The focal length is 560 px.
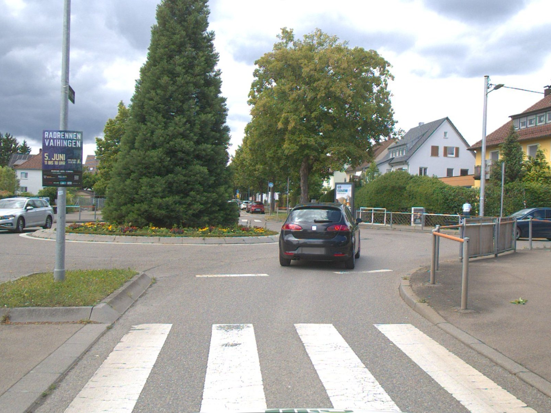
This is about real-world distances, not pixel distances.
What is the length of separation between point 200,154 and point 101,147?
97.8 ft

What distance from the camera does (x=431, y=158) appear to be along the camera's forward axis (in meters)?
71.8

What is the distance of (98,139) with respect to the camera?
4950cm

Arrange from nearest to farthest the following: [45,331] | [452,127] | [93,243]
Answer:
1. [45,331]
2. [93,243]
3. [452,127]

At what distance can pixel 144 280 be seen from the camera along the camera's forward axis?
9792 mm

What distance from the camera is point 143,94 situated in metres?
22.9

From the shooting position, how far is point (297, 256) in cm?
1220

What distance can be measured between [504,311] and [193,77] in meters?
18.1

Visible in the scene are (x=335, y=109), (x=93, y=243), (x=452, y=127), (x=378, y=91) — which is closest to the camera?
(x=93, y=243)

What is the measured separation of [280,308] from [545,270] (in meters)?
6.61

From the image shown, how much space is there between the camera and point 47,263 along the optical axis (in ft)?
44.1

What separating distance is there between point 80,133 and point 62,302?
2668mm

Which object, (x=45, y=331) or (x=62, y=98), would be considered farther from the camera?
(x=62, y=98)

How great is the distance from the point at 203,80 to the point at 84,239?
28.0 ft

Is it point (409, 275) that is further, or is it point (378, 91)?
point (378, 91)

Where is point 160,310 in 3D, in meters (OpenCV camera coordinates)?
(-1.60, 1.38, 7.77)

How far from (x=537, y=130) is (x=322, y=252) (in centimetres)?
3884

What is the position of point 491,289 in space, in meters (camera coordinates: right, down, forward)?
(3.52, 1.29, 9.04)

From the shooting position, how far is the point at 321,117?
4572 centimetres

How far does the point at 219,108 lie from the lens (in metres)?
23.4

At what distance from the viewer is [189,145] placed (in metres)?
22.0

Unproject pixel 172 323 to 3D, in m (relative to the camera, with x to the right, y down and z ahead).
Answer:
(-1.30, 1.40, 6.99)

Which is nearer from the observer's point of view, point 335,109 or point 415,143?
point 335,109
